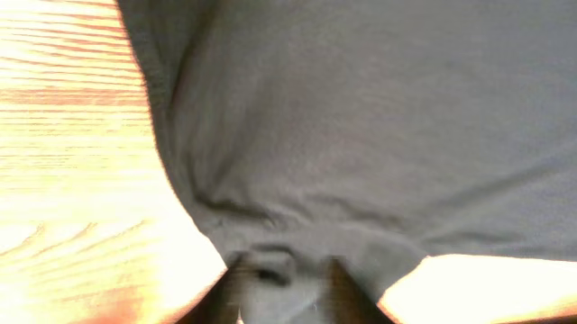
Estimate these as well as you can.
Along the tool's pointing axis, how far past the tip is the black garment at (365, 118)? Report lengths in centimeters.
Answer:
About 10.6 cm
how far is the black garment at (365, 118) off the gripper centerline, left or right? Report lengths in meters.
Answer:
0.048 m to the right
